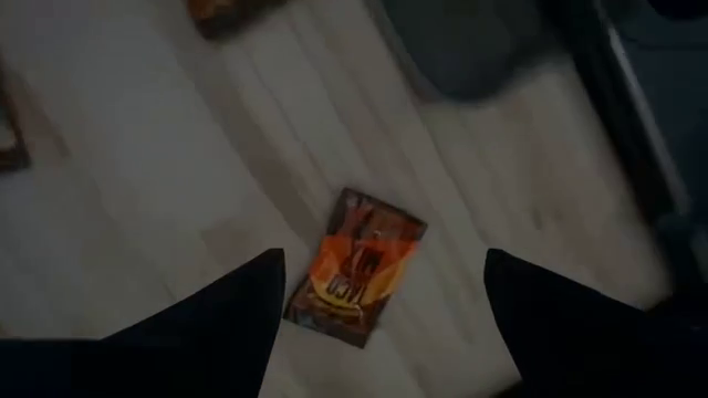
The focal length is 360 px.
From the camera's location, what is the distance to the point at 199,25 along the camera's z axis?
0.259 metres

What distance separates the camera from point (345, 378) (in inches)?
12.72

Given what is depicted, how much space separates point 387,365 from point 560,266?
177mm

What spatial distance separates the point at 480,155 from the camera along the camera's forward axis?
30.1 centimetres

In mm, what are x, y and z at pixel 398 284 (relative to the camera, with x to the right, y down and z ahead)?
(36, 72, 312)

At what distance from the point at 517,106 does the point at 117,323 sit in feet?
1.257

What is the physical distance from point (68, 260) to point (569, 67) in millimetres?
444

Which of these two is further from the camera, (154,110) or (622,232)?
(622,232)

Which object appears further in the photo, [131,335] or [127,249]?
[127,249]

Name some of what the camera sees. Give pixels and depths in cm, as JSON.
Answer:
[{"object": "orange packet", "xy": [356, 269], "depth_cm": 29.6}]

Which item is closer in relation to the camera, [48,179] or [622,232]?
[48,179]

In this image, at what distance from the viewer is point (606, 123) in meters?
0.302

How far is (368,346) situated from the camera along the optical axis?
32.0 centimetres

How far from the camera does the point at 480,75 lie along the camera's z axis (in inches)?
11.27

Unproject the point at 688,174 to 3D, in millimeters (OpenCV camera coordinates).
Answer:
(268, -22, 289)

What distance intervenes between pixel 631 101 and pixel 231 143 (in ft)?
1.039

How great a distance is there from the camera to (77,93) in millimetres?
276

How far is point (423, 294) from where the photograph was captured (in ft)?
1.035
